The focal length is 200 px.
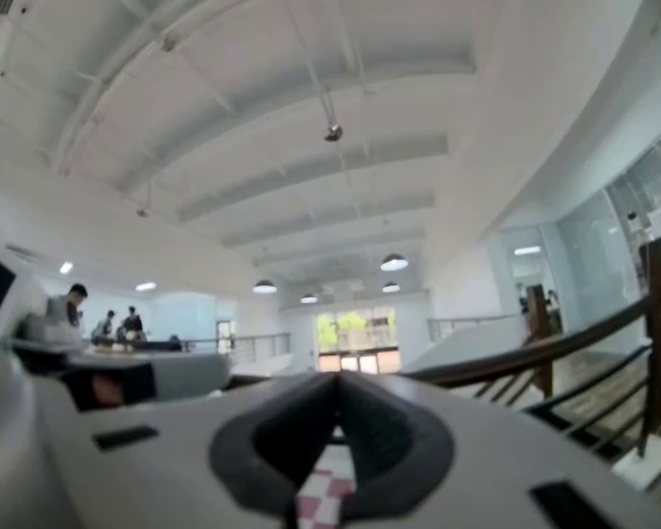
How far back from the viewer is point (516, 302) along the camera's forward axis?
2303 millimetres

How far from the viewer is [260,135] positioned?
245.1 centimetres

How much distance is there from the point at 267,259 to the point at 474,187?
16.260ft

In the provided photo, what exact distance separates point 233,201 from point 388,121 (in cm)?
289.2

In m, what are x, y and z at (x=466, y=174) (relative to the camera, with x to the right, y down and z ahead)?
(1.983, -1.346, 2.523)

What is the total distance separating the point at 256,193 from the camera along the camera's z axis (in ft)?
11.173

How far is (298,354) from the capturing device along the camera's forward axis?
6104mm

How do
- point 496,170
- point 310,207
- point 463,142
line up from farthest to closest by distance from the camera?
1. point 310,207
2. point 463,142
3. point 496,170

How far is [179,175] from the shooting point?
8.995 ft

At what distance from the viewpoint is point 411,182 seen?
11.629 ft

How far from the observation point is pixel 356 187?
3.624 meters

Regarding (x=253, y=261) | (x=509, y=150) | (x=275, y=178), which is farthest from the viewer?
(x=253, y=261)

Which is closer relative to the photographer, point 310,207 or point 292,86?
point 292,86

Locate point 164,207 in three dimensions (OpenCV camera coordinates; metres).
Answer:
(-3.291, -1.152, 3.358)

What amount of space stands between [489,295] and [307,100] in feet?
11.852

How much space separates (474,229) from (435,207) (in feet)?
5.217

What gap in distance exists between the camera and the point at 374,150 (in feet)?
9.527

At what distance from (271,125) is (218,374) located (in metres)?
2.992

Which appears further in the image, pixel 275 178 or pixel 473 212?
pixel 275 178

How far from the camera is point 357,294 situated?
6.421m

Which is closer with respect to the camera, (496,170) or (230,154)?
(496,170)

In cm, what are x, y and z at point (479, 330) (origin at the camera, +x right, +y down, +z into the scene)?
(147.4, 64.2, 167.0)

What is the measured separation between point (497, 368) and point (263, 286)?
15.381 ft
